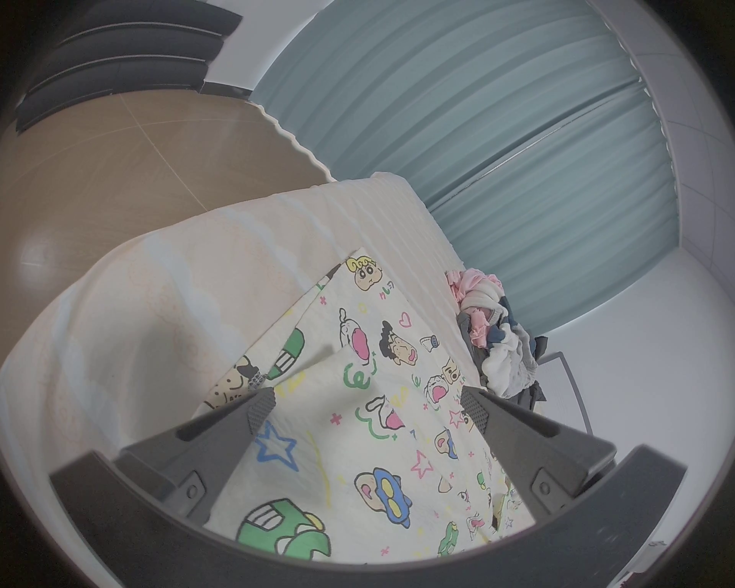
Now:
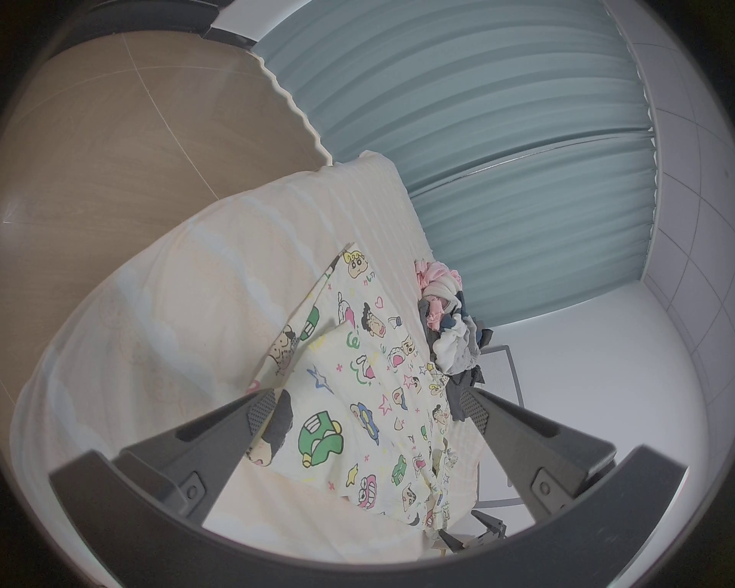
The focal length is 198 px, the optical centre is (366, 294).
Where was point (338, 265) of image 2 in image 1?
[338, 274]
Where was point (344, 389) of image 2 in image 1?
[345, 452]
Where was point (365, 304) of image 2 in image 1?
[385, 323]
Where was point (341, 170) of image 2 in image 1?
[345, 183]
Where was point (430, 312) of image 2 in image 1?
[473, 327]
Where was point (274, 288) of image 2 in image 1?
[228, 303]
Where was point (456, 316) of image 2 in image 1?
[504, 326]
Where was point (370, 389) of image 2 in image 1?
[395, 446]
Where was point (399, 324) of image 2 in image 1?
[435, 345]
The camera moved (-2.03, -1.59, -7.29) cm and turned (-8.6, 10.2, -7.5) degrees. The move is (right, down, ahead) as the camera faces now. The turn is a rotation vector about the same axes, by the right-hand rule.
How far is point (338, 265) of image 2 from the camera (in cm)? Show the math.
Match in image 1: (338, 274)
Lens distortion: small
With the camera's turn undone = (338, 274) rotated by (8.6, -10.2, 7.5) degrees = (305, 236)
Shift in x = 305 - 338 = -33 px
Pixels from centre = 305 - 366 = -61 px
Depth = (focal length * move right - pixels from centre * move ahead) / shift = (198 * (-2.03) - (-61) * (-7.29)) / (-33) = (-401.94 - 444.69) / (-33) = -846.63 / (-33) = 25.7 cm
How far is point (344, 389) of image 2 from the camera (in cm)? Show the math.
Match in image 1: (345, 452)
Lens distortion: too large to triangulate
Estimated depth ~ 18.9 cm
